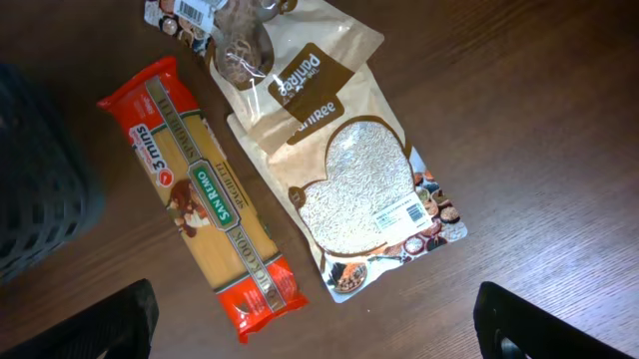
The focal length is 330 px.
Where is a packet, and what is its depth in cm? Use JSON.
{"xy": [152, 105], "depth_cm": 34.2}
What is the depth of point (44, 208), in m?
0.295
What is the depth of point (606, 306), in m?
0.325
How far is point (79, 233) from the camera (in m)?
0.368
